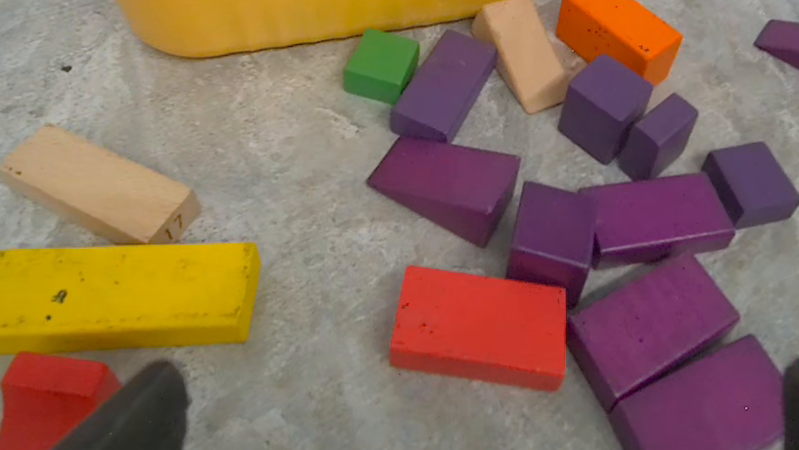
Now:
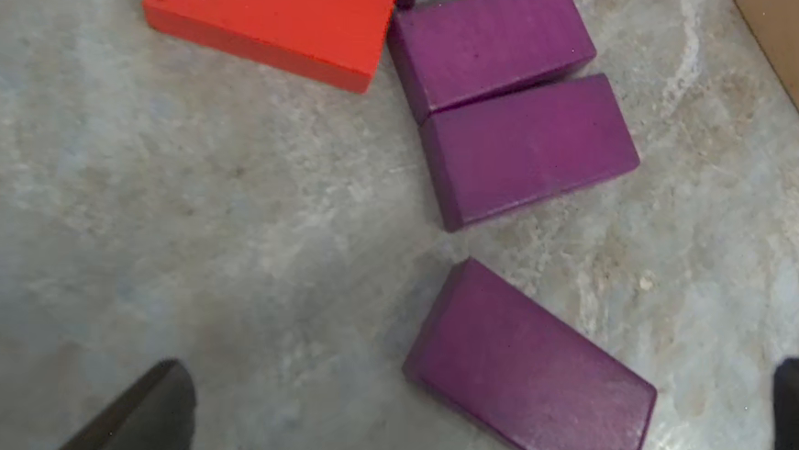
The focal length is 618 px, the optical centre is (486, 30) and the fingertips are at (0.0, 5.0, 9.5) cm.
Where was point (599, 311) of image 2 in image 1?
out of view
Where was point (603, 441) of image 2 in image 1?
out of view
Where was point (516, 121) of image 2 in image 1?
[688, 395]
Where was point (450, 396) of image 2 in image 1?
out of view
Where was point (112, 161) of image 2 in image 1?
out of view
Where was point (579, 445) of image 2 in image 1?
out of view
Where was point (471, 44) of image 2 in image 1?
[635, 330]
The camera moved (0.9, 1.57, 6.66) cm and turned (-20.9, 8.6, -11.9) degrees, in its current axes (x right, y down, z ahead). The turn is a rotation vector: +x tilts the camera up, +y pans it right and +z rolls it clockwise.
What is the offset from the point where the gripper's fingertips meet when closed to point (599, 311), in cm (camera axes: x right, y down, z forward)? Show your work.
Match in image 1: out of view, so can't triangulate
Estimated depth ≈ 17.7 cm
Right of the camera ≈ 3.3 cm
Down from the camera ≈ 7.5 cm
Offset = (right, down, depth) - fingertips = (3.3, 7.5, 17.7) - (0.0, 5.0, 9.5) = (3.3, 2.5, 8.2) cm
Between the fingers? no
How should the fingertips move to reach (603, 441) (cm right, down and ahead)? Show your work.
Match in image 1: out of view, so can't triangulate
Estimated depth ≈ 15.1 cm
Right of the camera ≈ 2.9 cm
Down from the camera ≈ 9.4 cm
Offset = (right, down, depth) - fingertips = (2.9, 9.4, 15.1) - (0.0, 5.0, 9.5) = (2.9, 4.4, 5.6) cm
Between the fingers? no
